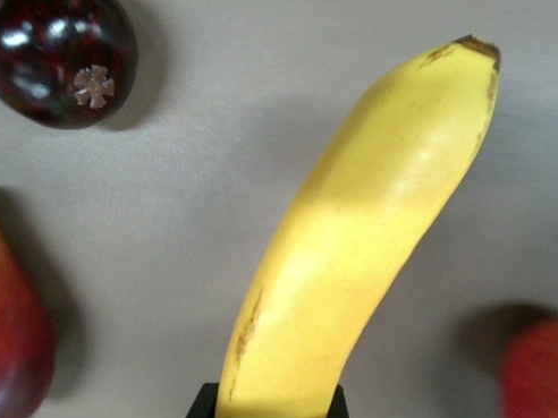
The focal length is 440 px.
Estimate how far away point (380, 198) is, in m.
0.110
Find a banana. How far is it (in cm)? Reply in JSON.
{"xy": [406, 144], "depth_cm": 11.0}
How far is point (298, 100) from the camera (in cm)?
20.6
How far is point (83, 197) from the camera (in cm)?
22.3
